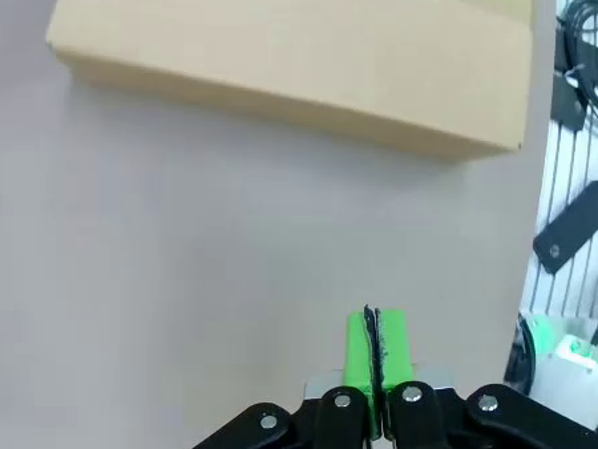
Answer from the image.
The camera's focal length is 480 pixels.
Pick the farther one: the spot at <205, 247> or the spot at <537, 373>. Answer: the spot at <537, 373>
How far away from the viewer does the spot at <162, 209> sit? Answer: 16 inches
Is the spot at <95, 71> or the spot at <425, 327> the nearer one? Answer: the spot at <95, 71>
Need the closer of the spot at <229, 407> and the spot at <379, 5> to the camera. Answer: the spot at <379, 5>
